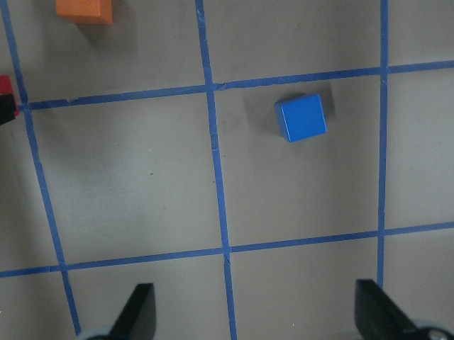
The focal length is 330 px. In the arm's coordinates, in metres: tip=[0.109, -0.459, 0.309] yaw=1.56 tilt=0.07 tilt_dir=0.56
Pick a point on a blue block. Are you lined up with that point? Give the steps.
Blue block: pixel (300, 115)
Spot straight below the gripper: (228, 173)
Offset right in the picture ~ 0.087 m
Offset up in the picture ~ 0.080 m
Picture right, in the arm's axes = (cos(yaw), sin(yaw)) = (cos(1.56), sin(1.56)) = (0.011, 1.000)
Picture up, in the arm's axes = (-sin(yaw), cos(yaw)) = (-1.000, 0.011)
Move = offset right * picture right + offset up * picture up = 0.087 * (0.011, 1.000) + 0.080 * (-1.000, 0.011) = (-0.079, 0.088) m
Target = tip + move = (0.109, -0.459) + (-0.079, 0.088) = (0.030, -0.371) m
Distance to move = sqrt((-0.079)**2 + 0.088**2) = 0.118 m
Lined up (within 0.02 m)? 0.118 >= 0.02, so no
